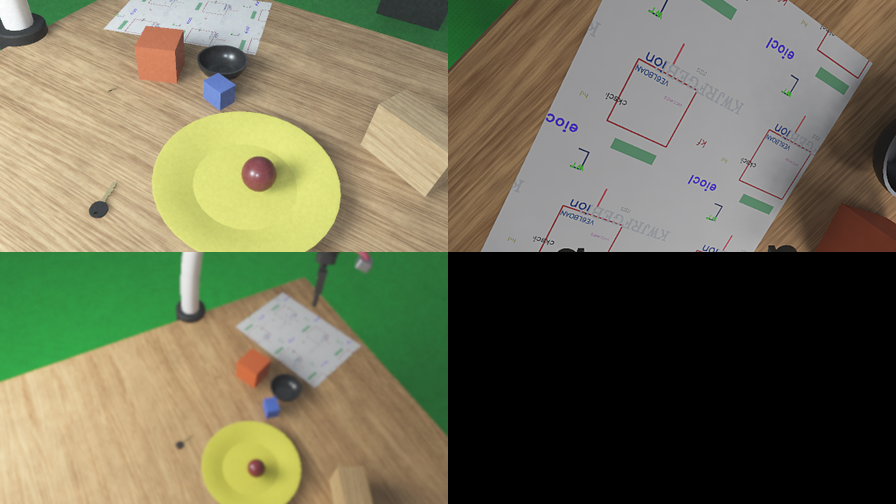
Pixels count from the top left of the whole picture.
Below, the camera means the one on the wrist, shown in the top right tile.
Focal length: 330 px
<question>What is the depth value of the cube at (861, 237)?
[A] 153 millimeters
[B] 84 millimeters
[C] 46 millimeters
[D] 281 millimeters</question>
<answer>[D]</answer>
<question>What is the depth value of pixel (533, 208)?
[A] 112 millimeters
[B] 237 millimeters</question>
<answer>[B]</answer>
<question>What is the depth value of pixel (602, 239)?
[A] 124 millimeters
[B] 60 millimeters
[C] 29 millimeters
[D] 258 millimeters</question>
<answer>[D]</answer>
